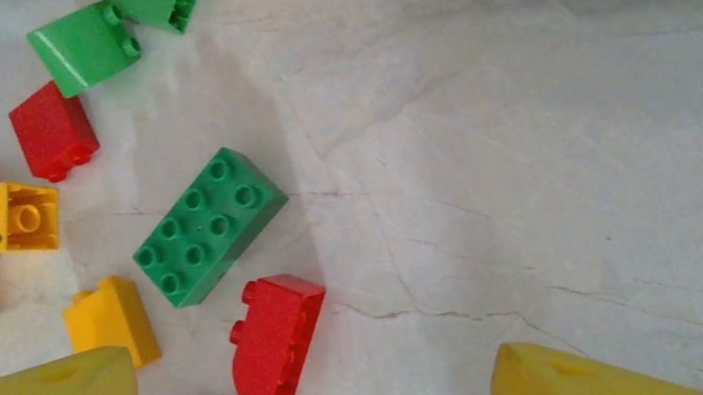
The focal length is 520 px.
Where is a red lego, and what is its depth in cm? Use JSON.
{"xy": [274, 336], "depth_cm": 18.5}
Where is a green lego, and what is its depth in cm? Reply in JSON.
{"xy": [229, 202], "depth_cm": 20.9}
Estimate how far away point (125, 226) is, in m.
0.246
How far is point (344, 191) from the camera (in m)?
0.215
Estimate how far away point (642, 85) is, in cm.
18.6
